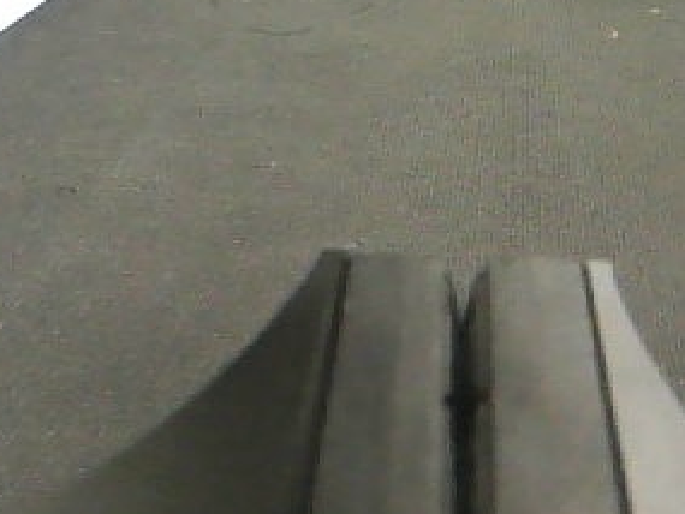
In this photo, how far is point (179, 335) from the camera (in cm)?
40.5

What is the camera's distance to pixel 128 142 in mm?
551

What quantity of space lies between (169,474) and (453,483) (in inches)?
0.76

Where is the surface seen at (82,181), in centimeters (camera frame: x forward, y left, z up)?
(51.2, 10.9, 3.3)

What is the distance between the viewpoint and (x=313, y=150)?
0.544 meters

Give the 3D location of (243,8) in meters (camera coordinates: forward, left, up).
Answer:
(0.748, 0.063, 0.158)

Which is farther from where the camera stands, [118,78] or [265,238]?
[118,78]

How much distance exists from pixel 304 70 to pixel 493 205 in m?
0.189

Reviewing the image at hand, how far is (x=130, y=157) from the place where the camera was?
0.536 meters

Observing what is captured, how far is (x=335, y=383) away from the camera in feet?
0.306

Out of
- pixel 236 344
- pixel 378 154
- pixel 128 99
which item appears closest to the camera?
pixel 236 344

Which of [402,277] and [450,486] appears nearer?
[450,486]

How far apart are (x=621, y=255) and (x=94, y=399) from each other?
8.05 inches

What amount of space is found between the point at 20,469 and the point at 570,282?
0.265 m

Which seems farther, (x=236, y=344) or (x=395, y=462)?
(x=236, y=344)

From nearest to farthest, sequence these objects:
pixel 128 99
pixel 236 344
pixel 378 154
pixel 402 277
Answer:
pixel 402 277 < pixel 236 344 < pixel 378 154 < pixel 128 99

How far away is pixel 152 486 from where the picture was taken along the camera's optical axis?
0.083 meters

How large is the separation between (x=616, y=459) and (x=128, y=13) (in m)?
0.691

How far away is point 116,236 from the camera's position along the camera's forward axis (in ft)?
1.535

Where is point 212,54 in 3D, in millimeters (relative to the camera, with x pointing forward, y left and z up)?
(669, 74, 115)

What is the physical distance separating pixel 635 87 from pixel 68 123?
296 millimetres

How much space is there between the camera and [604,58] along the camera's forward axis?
2.194ft

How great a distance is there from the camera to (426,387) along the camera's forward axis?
93 mm
